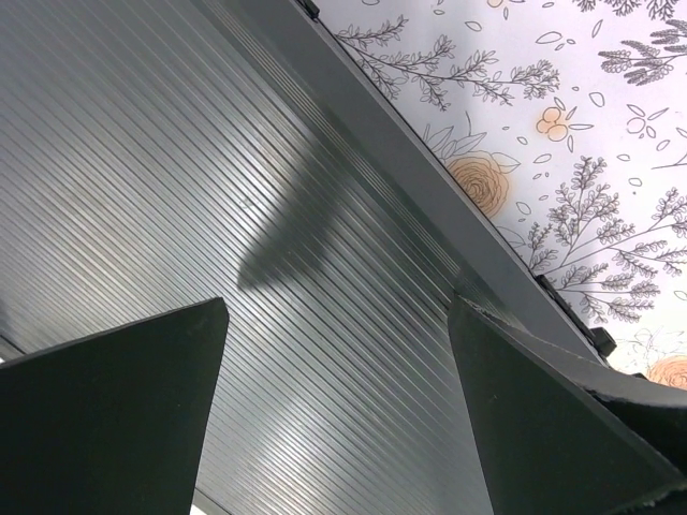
[INFO] pixel x=132, y=335 observed depth: 0.090 m
[INFO] distance from camera to pixel x=313, y=263: 0.152 m
[INFO] depth of pixel x=262, y=359: 0.173 m
[INFO] sensor-to-pixel x=570, y=302 distance: 0.250 m
[INFO] real distance pixel x=570, y=302 to pixel x=243, y=59: 0.224 m
[INFO] pixel x=523, y=240 camera depth: 0.239 m
